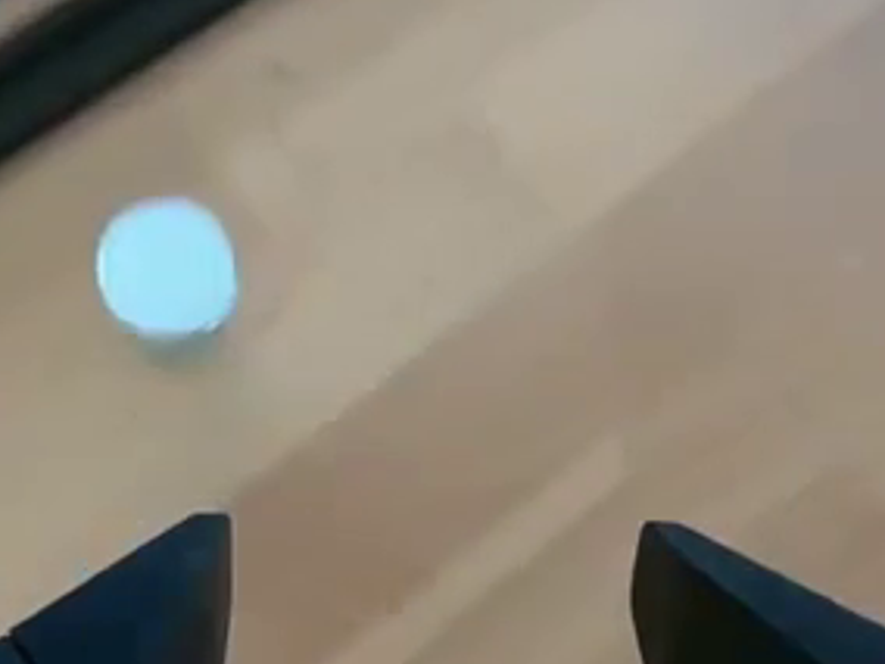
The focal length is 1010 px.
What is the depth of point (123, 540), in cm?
25.4
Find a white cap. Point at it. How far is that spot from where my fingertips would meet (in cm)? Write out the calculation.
Where the fingertips would meet: at (440, 568), depth: about 11.0 cm
White cap: at (166, 272), depth: about 19.8 cm
Forward = object depth - fingertip depth = 19.8 - 11.0 = 8.8 cm
Right of the fingertips: about -4.5 cm
Down from the fingertips: about -4.2 cm
Total distance = sqrt(forward^2 + right^2 + down^2) = sqrt(8.8^2 + (-4.5)^2 + (-4.2)^2) = 10.7 cm
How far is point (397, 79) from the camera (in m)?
0.272
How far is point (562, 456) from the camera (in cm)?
27.2
